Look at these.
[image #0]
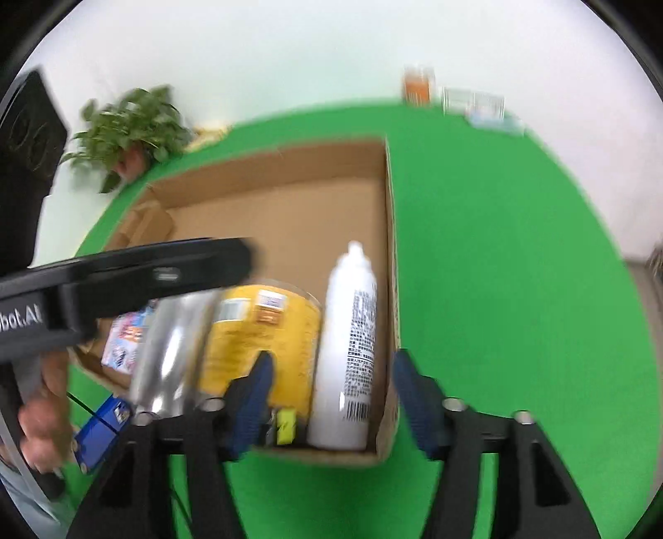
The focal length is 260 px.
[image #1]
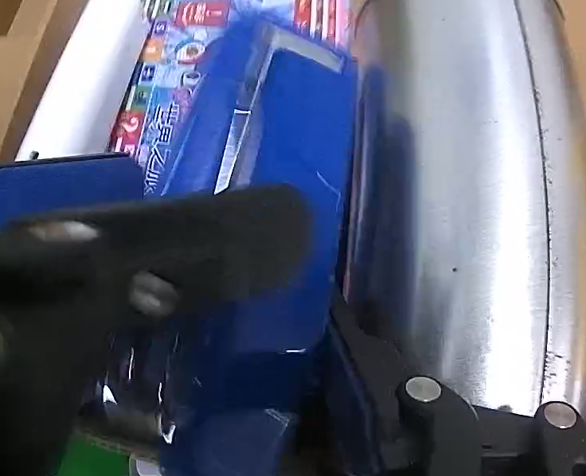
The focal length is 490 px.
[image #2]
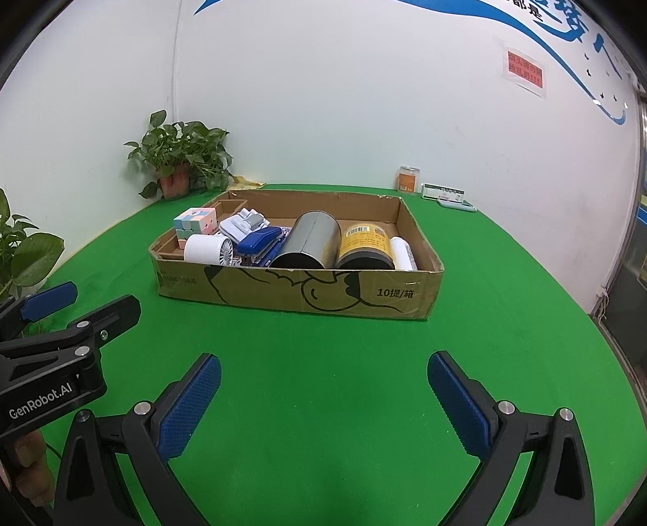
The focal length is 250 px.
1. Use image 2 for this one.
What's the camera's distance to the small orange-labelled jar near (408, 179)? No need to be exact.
93 centimetres
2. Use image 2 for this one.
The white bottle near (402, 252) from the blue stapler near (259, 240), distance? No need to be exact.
21 centimetres
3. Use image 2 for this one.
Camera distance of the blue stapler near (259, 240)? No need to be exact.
34 centimetres
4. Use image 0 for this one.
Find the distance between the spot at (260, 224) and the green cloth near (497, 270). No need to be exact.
30 centimetres
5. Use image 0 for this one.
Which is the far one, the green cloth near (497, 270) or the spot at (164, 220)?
the spot at (164, 220)
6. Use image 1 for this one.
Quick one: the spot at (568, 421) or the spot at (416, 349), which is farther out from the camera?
the spot at (416, 349)
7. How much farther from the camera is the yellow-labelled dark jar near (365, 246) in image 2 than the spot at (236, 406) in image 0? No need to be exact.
25 centimetres
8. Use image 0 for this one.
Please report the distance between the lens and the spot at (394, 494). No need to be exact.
15 centimetres
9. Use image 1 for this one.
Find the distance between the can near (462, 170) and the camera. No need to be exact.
12 centimetres
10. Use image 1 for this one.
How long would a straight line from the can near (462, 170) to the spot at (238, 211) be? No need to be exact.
7 centimetres
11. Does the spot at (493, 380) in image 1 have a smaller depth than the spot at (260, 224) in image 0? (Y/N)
Y
